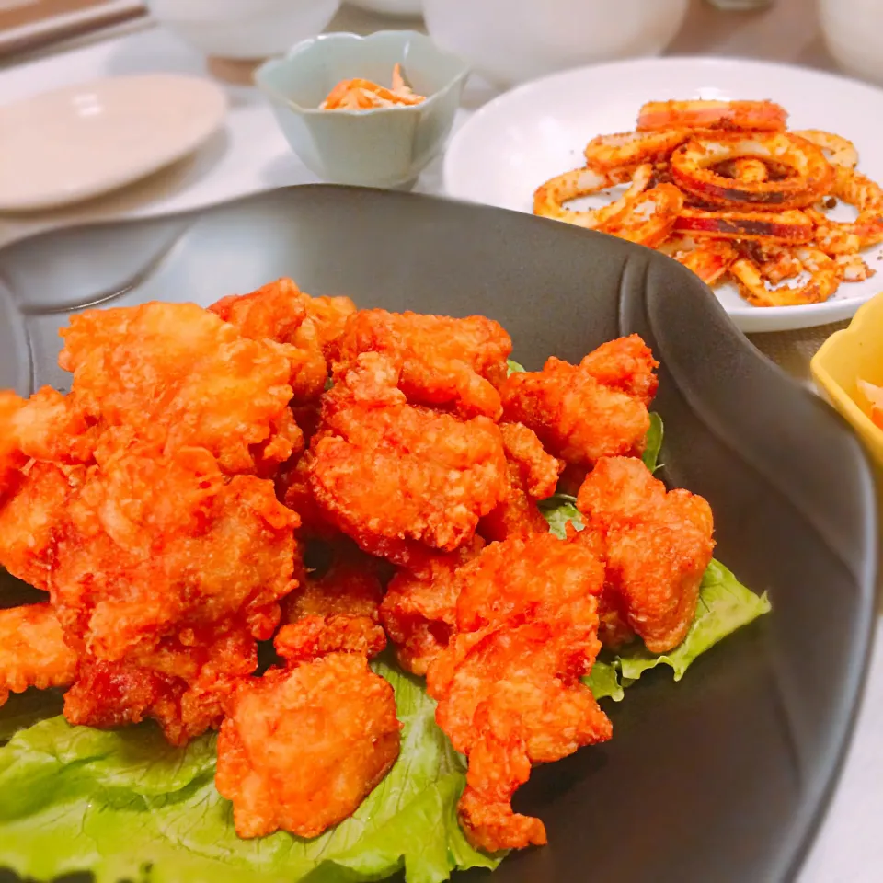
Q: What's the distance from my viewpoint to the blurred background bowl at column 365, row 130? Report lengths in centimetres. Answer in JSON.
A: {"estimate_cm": 48.6}
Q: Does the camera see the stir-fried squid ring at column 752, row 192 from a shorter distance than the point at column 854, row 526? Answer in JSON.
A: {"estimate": false}
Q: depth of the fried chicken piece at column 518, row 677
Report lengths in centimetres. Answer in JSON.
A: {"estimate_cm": 31.3}
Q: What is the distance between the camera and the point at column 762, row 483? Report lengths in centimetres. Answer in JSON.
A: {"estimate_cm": 34.5}
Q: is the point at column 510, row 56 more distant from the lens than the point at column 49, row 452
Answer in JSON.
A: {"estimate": true}
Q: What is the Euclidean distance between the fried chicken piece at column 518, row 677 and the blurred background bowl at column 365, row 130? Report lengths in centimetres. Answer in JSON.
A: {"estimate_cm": 25.7}
